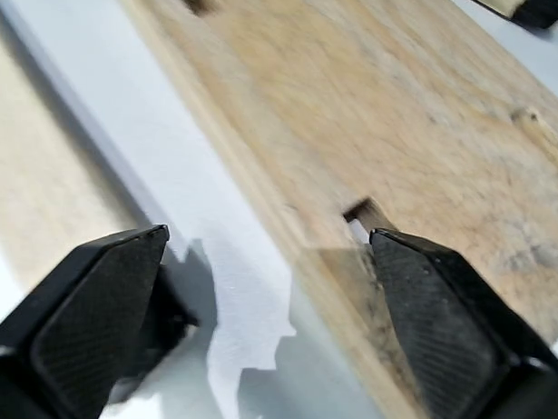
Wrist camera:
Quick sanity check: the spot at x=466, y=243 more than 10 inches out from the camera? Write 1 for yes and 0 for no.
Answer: 0
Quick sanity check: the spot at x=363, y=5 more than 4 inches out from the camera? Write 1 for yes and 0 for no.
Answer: 1
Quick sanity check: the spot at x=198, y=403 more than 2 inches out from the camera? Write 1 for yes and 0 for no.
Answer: 1
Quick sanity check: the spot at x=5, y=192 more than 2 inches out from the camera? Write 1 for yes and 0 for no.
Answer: 1
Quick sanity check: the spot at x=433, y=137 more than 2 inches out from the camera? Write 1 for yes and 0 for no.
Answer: 1
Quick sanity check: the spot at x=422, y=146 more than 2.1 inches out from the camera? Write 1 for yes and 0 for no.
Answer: 1
